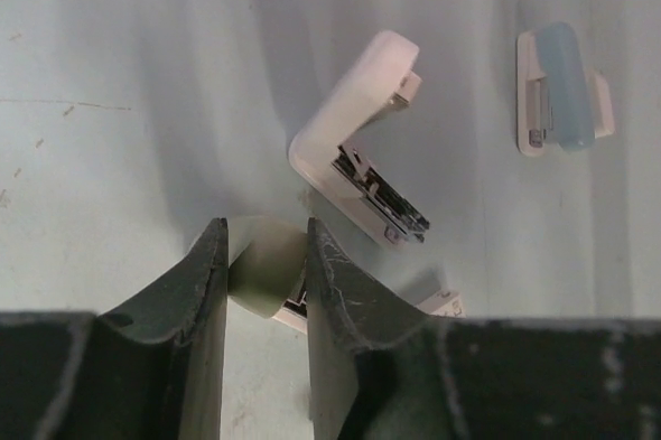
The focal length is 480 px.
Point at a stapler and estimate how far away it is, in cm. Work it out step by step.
Location: (566, 114)
Edge pixels: (551, 24), (568, 151)
Size in the image = √((568 − 551)² + (151 − 24)²) = 128 px
True size ≈ 10.3 cm
Distance from the camera = focal length × true size / size in the image = 480 × 10.3 / 128 = 38.6 cm
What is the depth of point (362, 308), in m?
0.080
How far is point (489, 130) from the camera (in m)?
0.381
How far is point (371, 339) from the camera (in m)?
0.063
